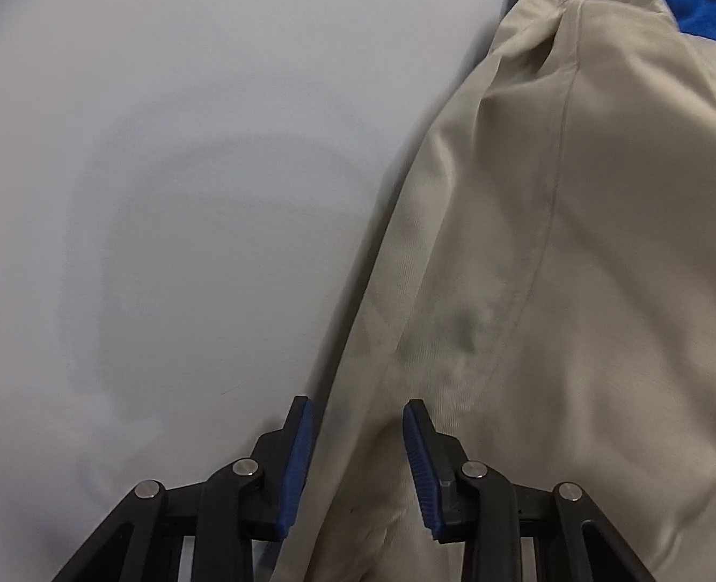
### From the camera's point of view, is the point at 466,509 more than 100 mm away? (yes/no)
no

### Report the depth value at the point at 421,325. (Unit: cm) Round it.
12 cm

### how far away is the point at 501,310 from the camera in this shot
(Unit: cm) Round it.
13 cm

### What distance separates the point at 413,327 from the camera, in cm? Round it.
12 cm

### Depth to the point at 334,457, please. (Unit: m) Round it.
0.11 m

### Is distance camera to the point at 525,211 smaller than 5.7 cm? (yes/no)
no

